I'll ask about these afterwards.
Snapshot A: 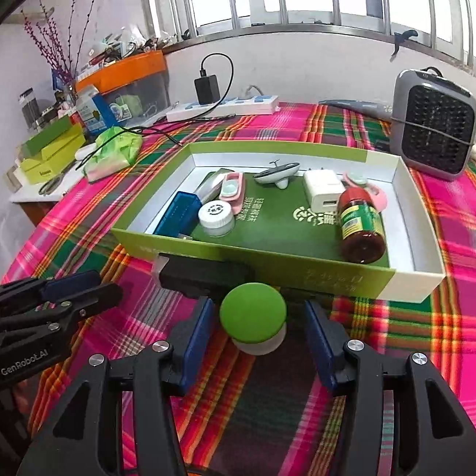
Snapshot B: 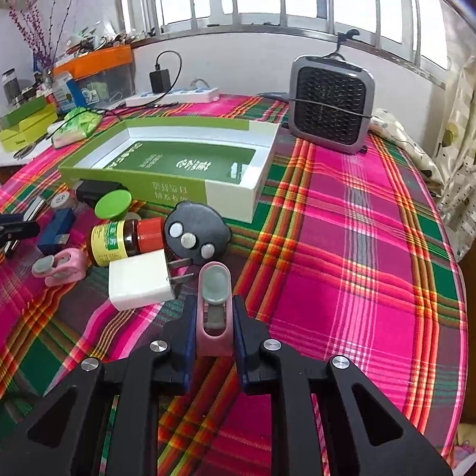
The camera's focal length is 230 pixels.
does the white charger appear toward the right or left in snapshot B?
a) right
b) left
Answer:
b
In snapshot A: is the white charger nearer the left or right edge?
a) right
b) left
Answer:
a
